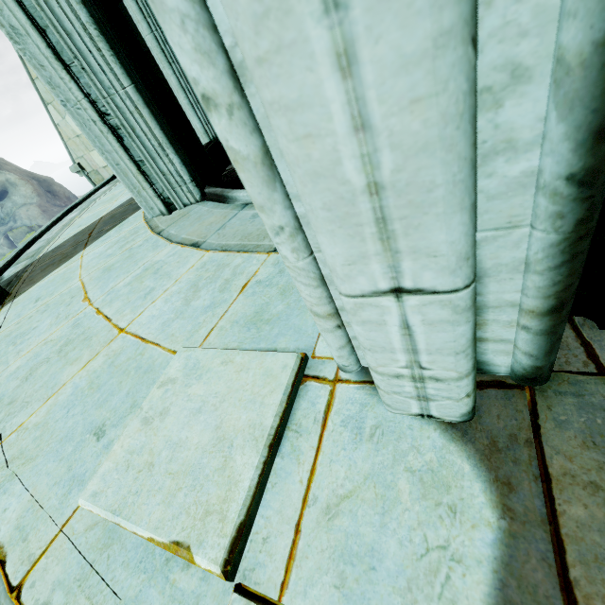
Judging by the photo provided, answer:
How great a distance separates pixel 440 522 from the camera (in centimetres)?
83

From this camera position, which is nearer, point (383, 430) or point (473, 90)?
point (473, 90)

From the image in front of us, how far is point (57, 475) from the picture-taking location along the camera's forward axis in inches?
57.6

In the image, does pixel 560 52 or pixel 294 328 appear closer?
pixel 560 52

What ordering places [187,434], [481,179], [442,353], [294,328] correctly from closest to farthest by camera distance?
[481,179] < [442,353] < [187,434] < [294,328]

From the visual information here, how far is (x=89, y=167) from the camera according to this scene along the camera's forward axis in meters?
8.54

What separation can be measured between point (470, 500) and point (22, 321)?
408cm

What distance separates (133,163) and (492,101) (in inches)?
153

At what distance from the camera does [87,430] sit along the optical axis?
5.28 feet

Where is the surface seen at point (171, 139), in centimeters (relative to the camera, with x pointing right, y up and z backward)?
(-147, 183, -339)

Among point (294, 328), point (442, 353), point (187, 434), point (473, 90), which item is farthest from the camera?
point (294, 328)

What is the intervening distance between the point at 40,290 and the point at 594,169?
482 cm

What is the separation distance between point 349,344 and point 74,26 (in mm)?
3781

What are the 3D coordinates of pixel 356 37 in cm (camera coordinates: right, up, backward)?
(7, 32, -36)

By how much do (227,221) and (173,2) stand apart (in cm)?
253

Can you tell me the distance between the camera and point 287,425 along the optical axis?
1200 millimetres

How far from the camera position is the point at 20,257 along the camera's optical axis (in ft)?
18.0

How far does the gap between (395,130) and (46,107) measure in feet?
34.8

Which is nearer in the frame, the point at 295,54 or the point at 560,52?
the point at 295,54

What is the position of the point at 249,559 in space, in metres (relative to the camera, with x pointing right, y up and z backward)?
(-0.16, -0.79, -0.93)

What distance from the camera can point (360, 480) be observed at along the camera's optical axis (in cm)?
97

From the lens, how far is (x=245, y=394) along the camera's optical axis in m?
1.30

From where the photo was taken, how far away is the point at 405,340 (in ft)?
2.48
